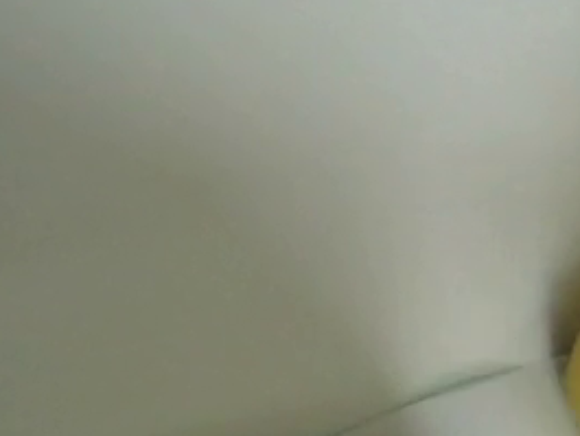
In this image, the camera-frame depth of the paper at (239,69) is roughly 78mm.
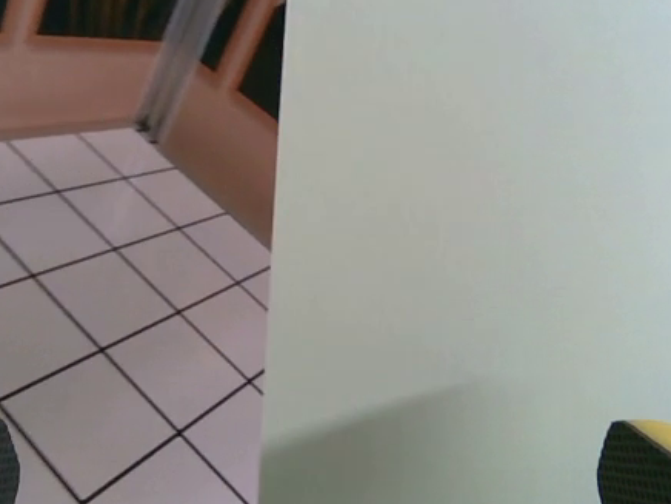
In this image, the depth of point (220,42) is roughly 844mm.
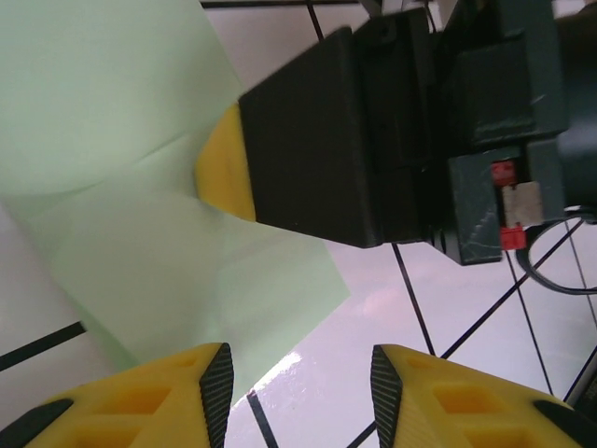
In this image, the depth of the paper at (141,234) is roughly 127mm.
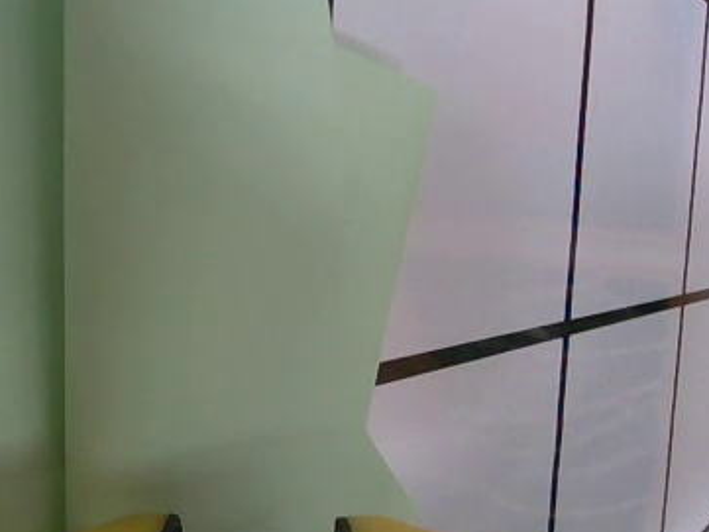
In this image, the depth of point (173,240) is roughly 92mm.
